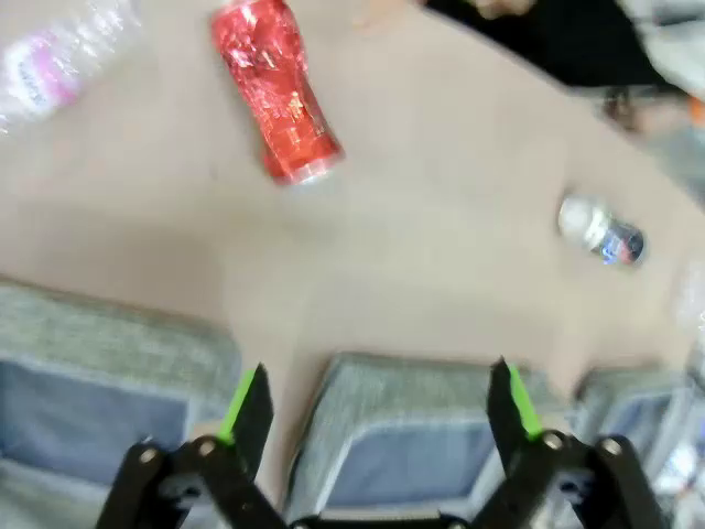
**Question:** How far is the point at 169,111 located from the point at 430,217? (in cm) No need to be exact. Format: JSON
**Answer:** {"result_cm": 22}

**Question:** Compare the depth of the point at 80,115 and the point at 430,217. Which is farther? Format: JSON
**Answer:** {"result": "point at 430,217"}

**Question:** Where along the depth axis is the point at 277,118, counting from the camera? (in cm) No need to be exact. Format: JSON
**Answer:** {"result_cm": 23}

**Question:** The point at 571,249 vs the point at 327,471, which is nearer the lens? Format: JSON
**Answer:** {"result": "point at 327,471"}

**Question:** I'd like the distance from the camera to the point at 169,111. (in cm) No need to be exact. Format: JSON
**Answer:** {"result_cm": 24}

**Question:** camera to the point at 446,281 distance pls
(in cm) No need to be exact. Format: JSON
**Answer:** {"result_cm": 35}

